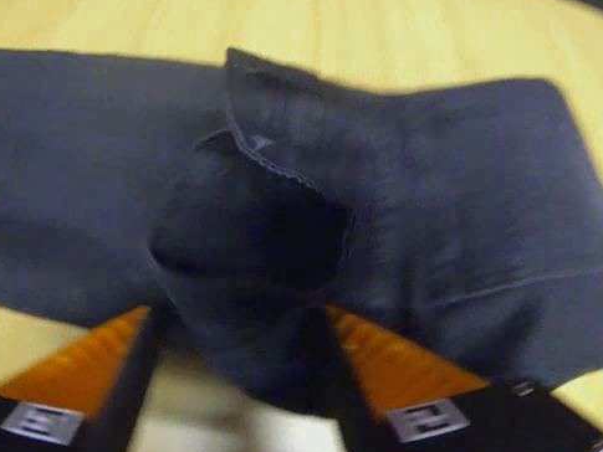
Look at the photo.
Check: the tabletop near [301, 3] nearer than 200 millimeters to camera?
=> No.
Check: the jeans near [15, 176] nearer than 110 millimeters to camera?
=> No.
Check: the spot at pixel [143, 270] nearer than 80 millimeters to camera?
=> No.
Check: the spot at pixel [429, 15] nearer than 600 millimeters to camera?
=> Yes.
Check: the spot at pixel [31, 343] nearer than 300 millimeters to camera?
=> Yes.
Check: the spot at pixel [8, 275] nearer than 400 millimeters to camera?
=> Yes.
